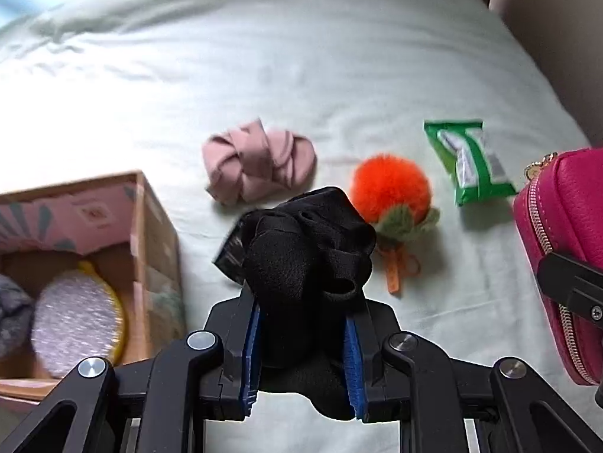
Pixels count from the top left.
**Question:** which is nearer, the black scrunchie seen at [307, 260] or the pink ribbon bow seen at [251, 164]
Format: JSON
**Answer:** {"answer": "black scrunchie"}

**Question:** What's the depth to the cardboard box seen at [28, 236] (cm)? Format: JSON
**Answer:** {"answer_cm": 27.5}

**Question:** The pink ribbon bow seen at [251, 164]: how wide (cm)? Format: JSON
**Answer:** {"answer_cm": 7.4}

